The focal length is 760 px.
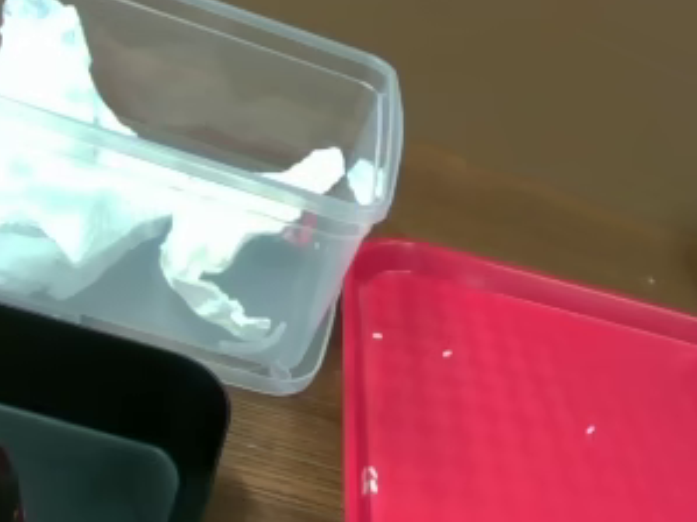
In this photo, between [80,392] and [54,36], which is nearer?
[80,392]

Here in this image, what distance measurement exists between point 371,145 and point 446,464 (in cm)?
16.4

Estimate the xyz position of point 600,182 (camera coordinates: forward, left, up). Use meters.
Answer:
(0.632, -0.216, 0.067)

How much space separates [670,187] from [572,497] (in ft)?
1.231

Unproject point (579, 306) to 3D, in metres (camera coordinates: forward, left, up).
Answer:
(0.473, -0.146, -0.029)

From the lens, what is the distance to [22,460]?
27.9 centimetres

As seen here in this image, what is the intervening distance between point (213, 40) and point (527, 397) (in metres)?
0.262

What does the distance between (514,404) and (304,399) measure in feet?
0.362

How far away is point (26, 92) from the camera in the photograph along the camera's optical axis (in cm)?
41.1

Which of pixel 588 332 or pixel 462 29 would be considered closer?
pixel 588 332

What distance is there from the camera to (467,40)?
0.573m

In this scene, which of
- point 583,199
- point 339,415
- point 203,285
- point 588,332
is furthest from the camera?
point 583,199

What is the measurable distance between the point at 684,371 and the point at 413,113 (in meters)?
0.286

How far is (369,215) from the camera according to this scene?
11.28 inches

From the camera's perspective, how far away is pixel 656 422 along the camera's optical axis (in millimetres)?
410

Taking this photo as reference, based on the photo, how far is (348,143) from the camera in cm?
45.3

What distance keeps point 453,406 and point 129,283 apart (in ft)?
0.533

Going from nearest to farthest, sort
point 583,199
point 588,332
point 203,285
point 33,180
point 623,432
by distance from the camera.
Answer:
point 33,180
point 203,285
point 623,432
point 588,332
point 583,199

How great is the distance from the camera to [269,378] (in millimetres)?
340

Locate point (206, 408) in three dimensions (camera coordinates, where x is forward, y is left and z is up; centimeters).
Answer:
(28.2, 5.1, -5.3)

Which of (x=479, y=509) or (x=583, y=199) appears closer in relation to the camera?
(x=479, y=509)

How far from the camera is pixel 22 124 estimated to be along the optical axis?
0.271 m

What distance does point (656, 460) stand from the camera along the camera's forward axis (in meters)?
0.384
